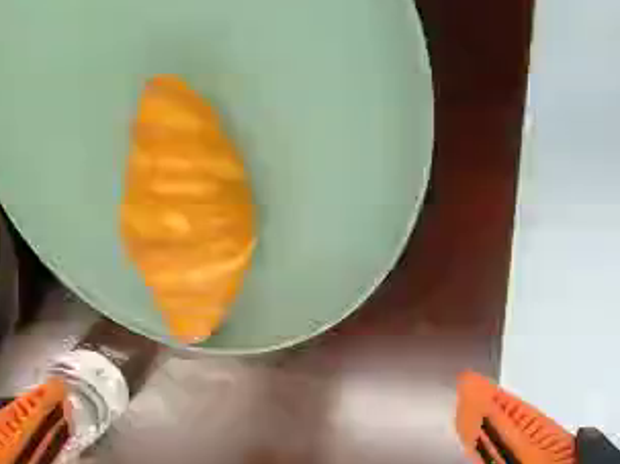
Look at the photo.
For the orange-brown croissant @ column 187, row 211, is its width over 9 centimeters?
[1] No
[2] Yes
[1] No

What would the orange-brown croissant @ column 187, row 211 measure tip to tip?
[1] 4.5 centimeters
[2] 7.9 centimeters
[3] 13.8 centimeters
[3] 13.8 centimeters

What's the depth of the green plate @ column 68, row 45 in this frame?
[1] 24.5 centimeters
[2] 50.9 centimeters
[1] 24.5 centimeters

